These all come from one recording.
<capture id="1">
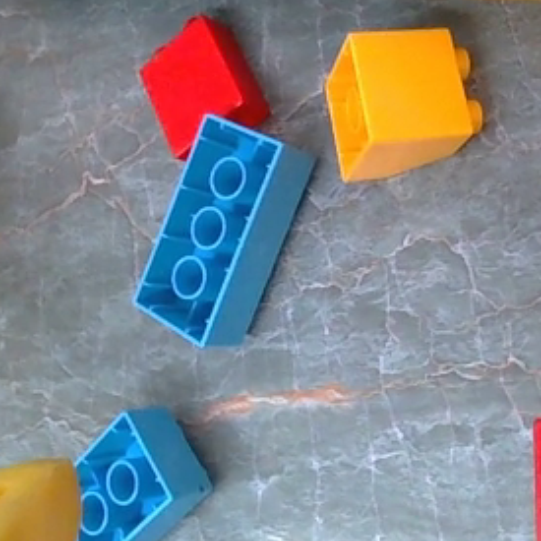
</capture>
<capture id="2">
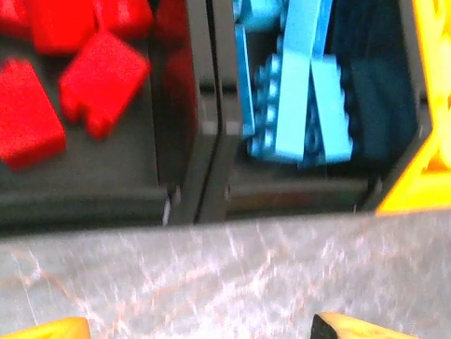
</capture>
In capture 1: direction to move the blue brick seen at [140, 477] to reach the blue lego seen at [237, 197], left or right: right
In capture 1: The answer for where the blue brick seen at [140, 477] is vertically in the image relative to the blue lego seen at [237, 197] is down.
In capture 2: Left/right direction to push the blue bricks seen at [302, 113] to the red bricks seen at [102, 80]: left.
